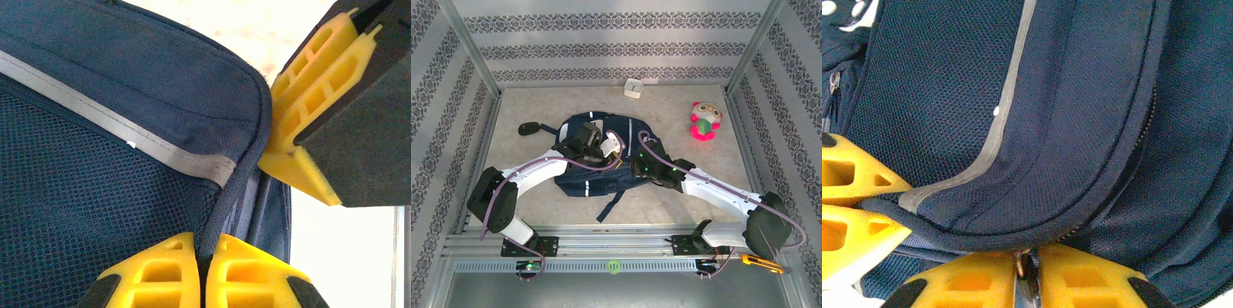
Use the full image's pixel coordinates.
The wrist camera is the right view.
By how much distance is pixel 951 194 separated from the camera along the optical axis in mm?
81

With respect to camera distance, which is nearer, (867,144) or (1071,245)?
(1071,245)

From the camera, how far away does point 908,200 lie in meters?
0.082

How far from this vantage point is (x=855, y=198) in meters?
0.089

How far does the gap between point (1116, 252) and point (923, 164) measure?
0.085 metres

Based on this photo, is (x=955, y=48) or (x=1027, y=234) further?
(x=955, y=48)

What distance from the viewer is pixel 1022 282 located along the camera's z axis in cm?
7.6

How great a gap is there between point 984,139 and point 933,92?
0.034 metres

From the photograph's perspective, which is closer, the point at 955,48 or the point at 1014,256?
the point at 1014,256

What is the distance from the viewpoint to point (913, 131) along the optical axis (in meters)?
0.114

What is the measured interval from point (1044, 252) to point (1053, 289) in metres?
0.020

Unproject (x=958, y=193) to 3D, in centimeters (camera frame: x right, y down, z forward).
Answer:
(-2.2, 1.2, 8.2)

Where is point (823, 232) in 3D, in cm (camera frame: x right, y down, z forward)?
(-6.8, 2.5, 8.3)

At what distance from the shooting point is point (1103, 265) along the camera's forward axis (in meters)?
0.070

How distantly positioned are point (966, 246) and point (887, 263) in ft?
0.270

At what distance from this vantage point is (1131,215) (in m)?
0.090

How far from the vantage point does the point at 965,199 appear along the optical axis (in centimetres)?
7.9

